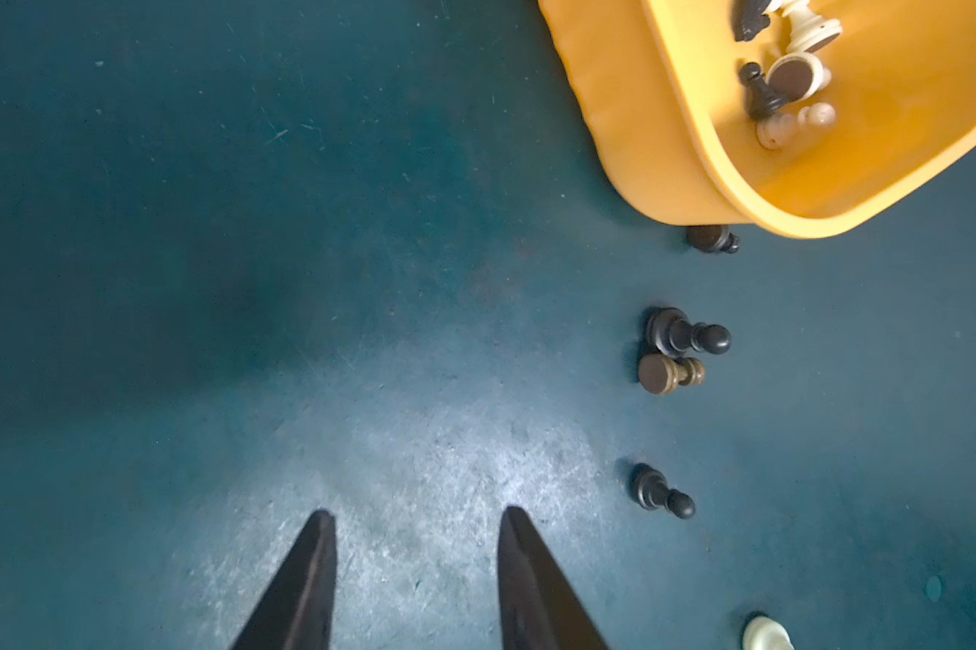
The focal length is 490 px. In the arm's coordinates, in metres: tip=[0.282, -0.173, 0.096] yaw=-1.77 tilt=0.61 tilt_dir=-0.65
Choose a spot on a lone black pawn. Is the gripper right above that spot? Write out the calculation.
Lone black pawn: pixel (661, 490)
Going straight down, the gripper lands at: (347, 438)
Offset right in the picture ≈ 0.128 m
Offset up in the picture ≈ -0.027 m
Picture right, in the arm's axes = (cos(yaw), sin(yaw)) = (cos(-1.77), sin(-1.77)) = (-0.198, -0.980)
Picture up, in the arm's axes = (-sin(yaw), cos(yaw)) = (0.980, -0.198)
Move = offset right × picture right + offset up × picture up = 0.128 × (-0.198, -0.980) + (-0.027) × (0.980, -0.198) = (-0.052, -0.120) m
Goal = tip + move = (0.282, -0.173) + (-0.052, -0.120) = (0.230, -0.293) m
Distance to move = √((-0.052)² + (-0.120)²) = 0.131 m
Lined up (within 0.02 m)? 0.131 ≥ 0.02, so no
